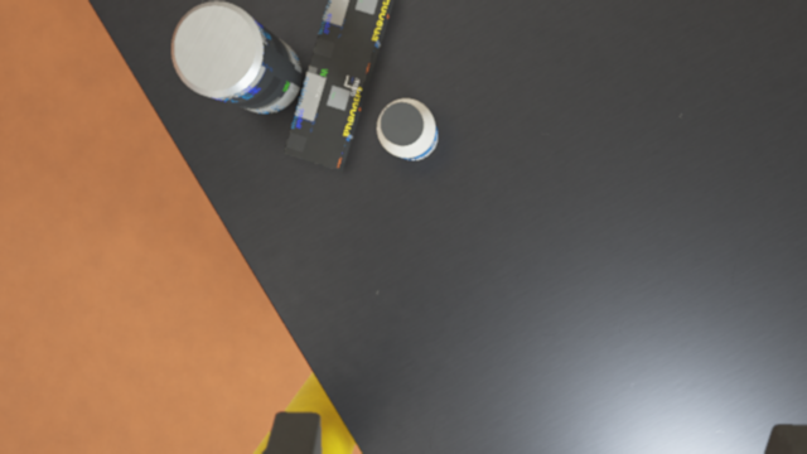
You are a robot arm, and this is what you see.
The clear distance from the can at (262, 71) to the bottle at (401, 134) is 9cm.
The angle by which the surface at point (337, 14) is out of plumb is 90°.
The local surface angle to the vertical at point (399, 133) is 90°.
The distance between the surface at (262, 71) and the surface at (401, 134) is 11cm.
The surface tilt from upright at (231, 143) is 90°.
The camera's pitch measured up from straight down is 6°.
